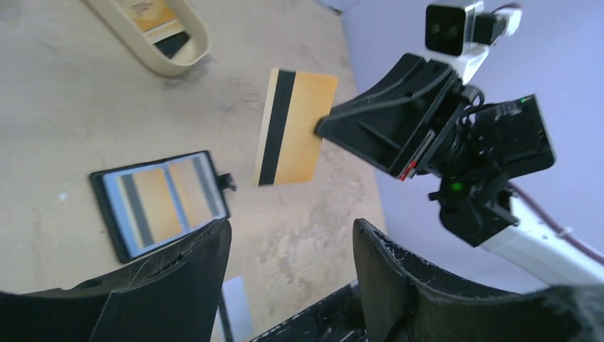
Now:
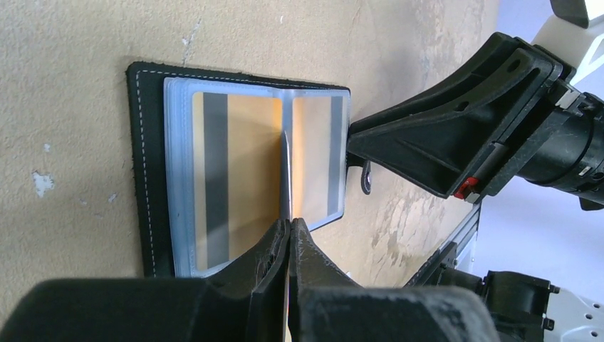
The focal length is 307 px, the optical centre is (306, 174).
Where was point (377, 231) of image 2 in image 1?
[263, 253]
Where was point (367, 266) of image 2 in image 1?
[258, 277]
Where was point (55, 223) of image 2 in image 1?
[64, 212]
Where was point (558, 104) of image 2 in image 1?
moved
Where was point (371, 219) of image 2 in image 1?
[255, 243]
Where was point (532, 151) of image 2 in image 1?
moved
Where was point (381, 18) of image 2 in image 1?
[238, 131]
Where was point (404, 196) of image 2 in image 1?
[288, 232]
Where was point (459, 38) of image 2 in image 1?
hidden
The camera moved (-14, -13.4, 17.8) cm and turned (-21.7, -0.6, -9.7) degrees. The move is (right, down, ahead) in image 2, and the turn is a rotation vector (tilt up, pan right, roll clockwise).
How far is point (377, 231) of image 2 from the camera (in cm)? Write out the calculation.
Match in image 1: (263, 253)
Lens distortion: small
Without the rotation = (263, 253) rotated by (21.7, 0.6, 9.7) degrees = (264, 127)
Disparity in x = 264 − 377 = -113 px
Pixels from centre = 264 − 306 = -42 px
Depth = (focal length × move right − pixels from centre × move ahead) ÷ disparity = (307 × (-14) − (-42) × 17.8) ÷ (-113) = (-4298 − (-747.6)) ÷ (-113) = -3550.4 ÷ (-113) = 31.4 cm
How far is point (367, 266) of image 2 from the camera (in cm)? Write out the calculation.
Match in image 1: (258, 277)
Lens distortion: small
Without the rotation = (258, 277) rotated by (21.7, 0.6, 9.7) degrees = (257, 149)
Disparity in y = 149 − 266 = -117 px
Pixels from centre = 149 − 174 = -25 px
Depth = (focal length × move down − pixels from centre × move ahead) ÷ disparity = (307 × (-13.4) − (-25) × 17.8) ÷ (-117) = (-4113.8 − (-445)) ÷ (-117) = -3668.8 ÷ (-117) = 31.4 cm
